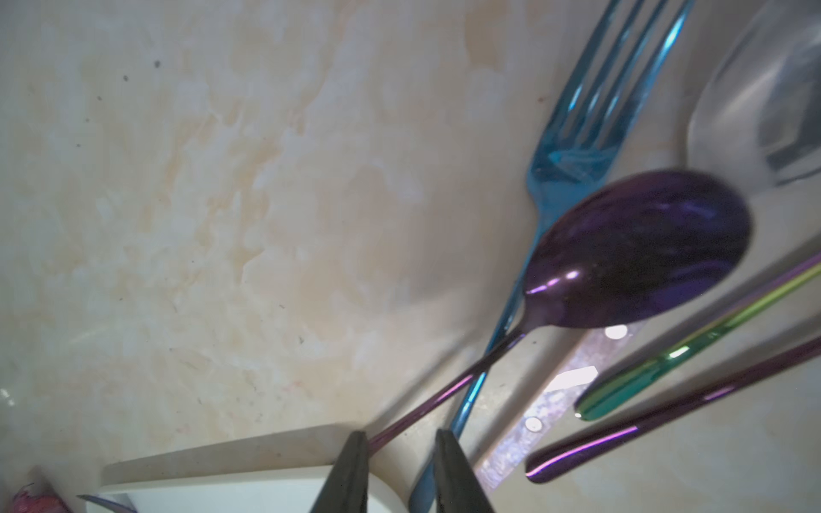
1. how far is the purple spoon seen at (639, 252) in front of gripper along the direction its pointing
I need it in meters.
About 0.008 meters along the axis.
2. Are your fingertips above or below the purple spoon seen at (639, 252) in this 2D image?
The fingertips appear below the purple spoon seen at (639, 252) in the 2D image.
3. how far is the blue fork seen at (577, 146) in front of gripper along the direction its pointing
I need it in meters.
About 0.038 meters along the axis.
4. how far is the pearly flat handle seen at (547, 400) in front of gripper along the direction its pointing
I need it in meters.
About 0.020 meters along the axis.
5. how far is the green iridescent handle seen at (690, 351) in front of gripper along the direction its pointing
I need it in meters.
About 0.014 meters along the axis.
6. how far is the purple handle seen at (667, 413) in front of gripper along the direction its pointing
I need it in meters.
About 0.010 meters along the axis.
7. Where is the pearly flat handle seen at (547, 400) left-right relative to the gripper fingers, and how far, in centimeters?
For the pearly flat handle seen at (547, 400): 5.2 centimeters right.
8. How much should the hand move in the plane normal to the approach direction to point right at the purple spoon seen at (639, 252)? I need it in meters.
The alignment correction needed for the purple spoon seen at (639, 252) in gripper coordinates is 0.056 meters right and 0.056 meters up.
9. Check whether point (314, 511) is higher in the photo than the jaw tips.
No.
